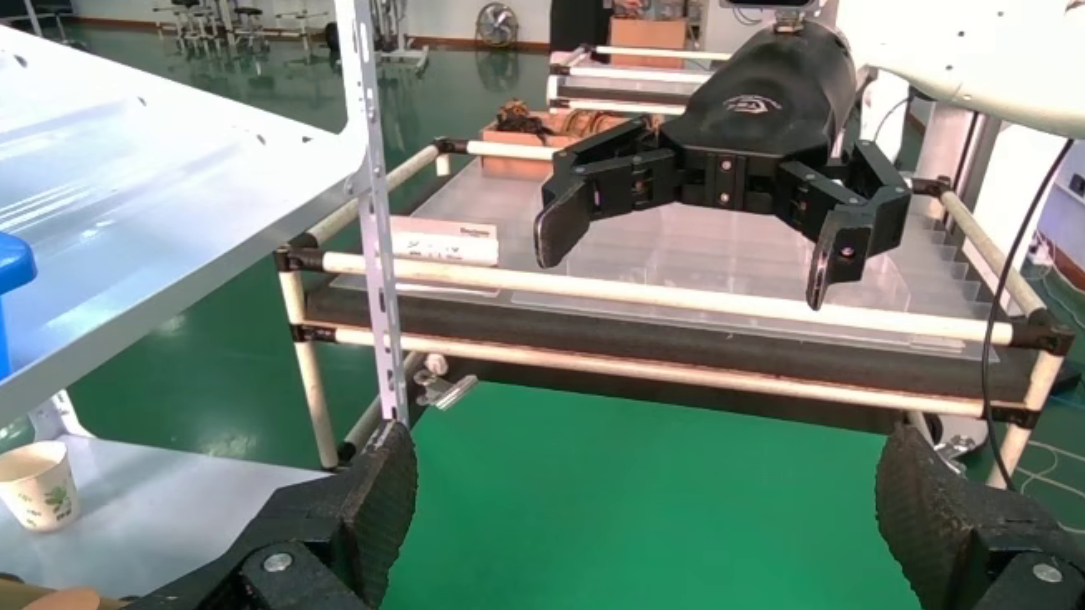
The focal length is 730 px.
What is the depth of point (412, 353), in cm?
106.5
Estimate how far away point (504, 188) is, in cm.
131.4
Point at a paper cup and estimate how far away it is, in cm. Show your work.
Location: (30, 481)
Edge pixels: (21, 448), (42, 530)
Size in pixels = sqrt((42 - 21)^2 + (530 - 448)^2) = 85 px
Real size ≈ 9.0 cm
Distance from the camera = focal length * real size / size in pixels = 730 * 9.0 / 85 = 77.3 cm
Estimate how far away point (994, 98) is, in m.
0.51
